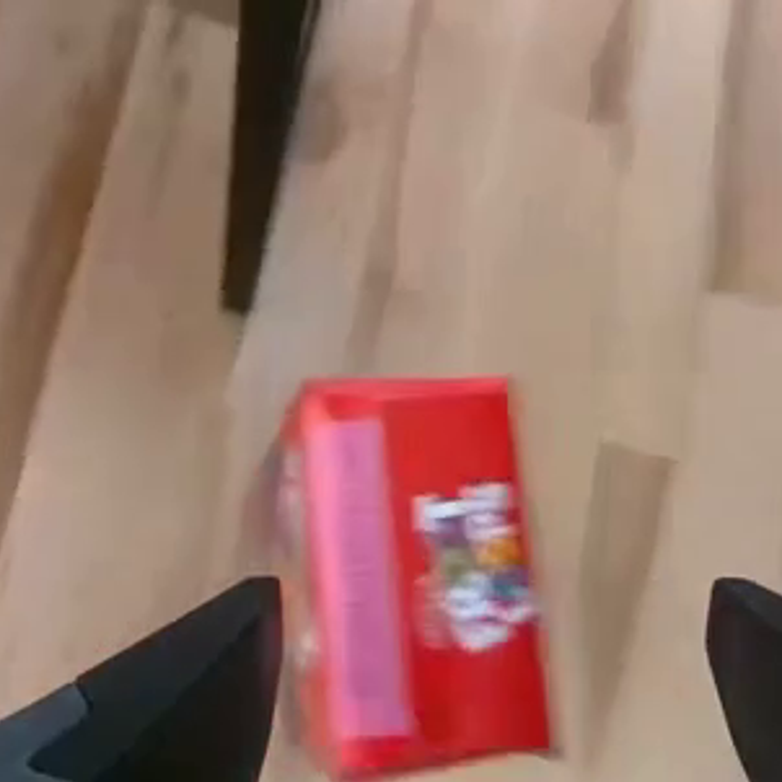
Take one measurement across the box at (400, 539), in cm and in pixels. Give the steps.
Physical size ~ 7.3 cm
Endpoints: (384, 377), (425, 771)
Size in the image = sqrt((425 - 384)**2 + (771 - 377)**2) = 396 px
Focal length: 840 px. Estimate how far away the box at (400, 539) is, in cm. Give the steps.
Distance = focal length * physical size / size in the image = 840 * 7.3 / 396 = 15.5 cm
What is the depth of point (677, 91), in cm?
35.1
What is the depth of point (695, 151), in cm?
34.8
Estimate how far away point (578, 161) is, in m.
0.330
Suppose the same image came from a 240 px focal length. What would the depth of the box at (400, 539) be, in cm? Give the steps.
Distance = focal length * physical size / size in the image = 240 * 7.3 / 396 = 4.4 cm
